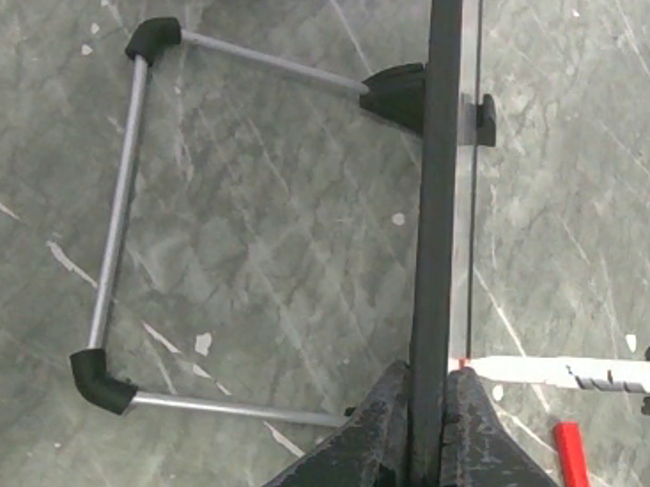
Between the point at (218, 378) and the point at (307, 7), what's closest to the camera?

The point at (218, 378)

Tell me the distance from the camera to the point at (32, 158). No need to be exact.

29 centimetres

the depth at the point at (92, 287)? No need to be exact.

28 centimetres

